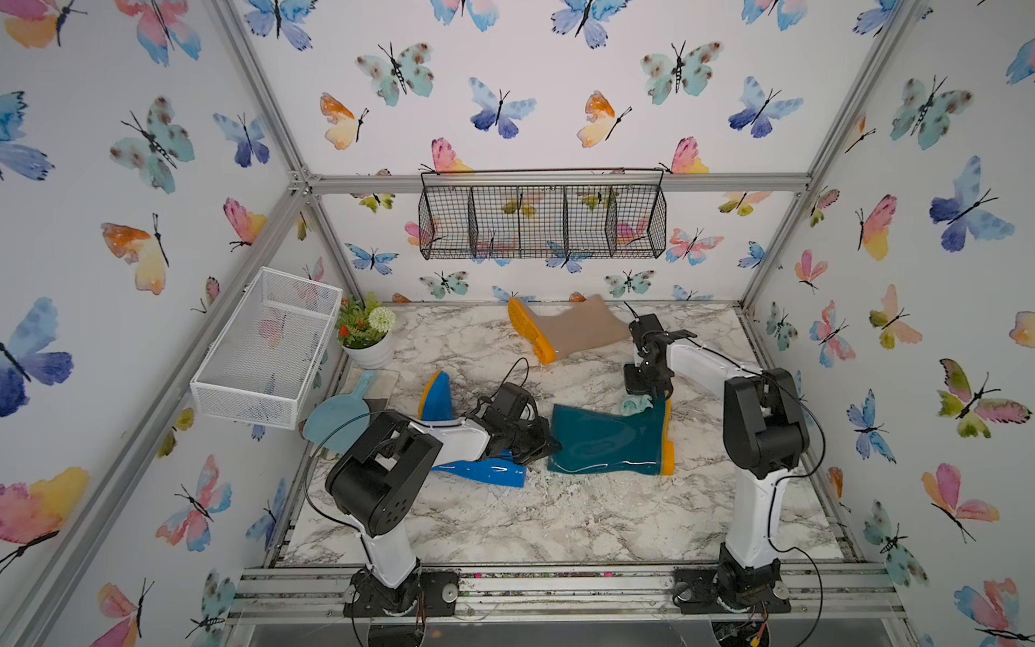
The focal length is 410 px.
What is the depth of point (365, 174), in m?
0.953
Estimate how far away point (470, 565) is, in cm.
80.0
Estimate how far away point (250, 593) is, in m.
0.763
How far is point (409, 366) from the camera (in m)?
1.092
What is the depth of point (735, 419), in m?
0.556
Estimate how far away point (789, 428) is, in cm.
55.9
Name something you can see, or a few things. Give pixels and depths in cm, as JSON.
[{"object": "aluminium front rail", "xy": [276, 594], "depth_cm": 76.3}, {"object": "beige rubber boot", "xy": [552, 339], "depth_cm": 107.1}, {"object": "potted plant white pot", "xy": [377, 353], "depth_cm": 102.0}]
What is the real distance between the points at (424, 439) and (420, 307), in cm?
78.9
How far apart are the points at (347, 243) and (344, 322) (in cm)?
27.4
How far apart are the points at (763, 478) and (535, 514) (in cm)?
45.7
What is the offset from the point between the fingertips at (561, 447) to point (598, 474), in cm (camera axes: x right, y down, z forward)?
7.9, 5.6, -1.3
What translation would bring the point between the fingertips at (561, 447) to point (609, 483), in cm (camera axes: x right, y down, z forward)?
10.4, 7.3, -1.8
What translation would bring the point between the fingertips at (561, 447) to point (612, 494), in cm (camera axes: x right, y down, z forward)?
10.7, 9.2, -3.2
